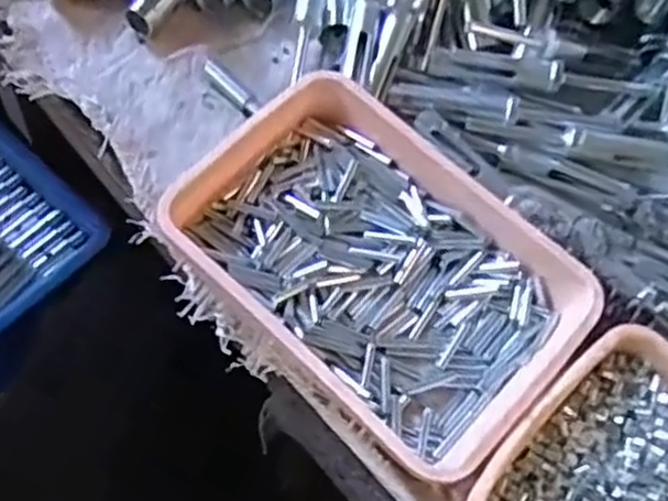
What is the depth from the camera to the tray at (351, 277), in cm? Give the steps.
Edges: (208, 153), (526, 409)
Actual size across the view ~ 21.4 cm
Size in the image = sqrt((526 - 208)**2 + (409 - 153)**2) = 408 px
Focal length ~ 740 px
Depth = focal length * actual size / size in the image = 740 * 21.4 / 408 = 38.8 cm
